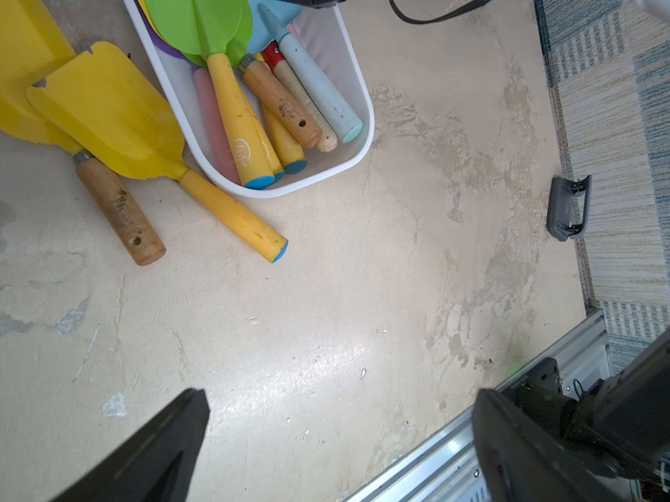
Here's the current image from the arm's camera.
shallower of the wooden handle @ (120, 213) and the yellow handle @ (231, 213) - the wooden handle
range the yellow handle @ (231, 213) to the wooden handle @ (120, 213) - 0.075 m
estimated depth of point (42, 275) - 0.204 m
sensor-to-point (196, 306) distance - 0.248 m
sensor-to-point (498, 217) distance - 0.437 m
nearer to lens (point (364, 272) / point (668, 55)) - point (364, 272)
